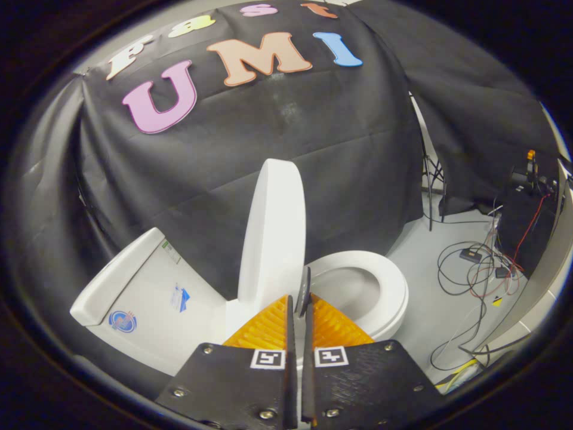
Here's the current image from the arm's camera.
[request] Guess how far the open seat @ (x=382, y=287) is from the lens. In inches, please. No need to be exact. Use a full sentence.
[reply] The range from the camera to the open seat @ (x=382, y=287) is 14 in.
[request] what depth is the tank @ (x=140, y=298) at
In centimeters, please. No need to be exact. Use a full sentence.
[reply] The depth of the tank @ (x=140, y=298) is 23 cm.
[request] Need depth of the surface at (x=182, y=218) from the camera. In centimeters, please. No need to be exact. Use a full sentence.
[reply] The surface at (x=182, y=218) has a depth from the camera of 70 cm.
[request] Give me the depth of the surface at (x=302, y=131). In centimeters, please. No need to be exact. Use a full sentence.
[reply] The surface at (x=302, y=131) appears at a camera distance of 68 cm.
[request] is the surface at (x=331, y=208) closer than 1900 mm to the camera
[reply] yes
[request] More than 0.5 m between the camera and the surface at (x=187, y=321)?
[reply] no
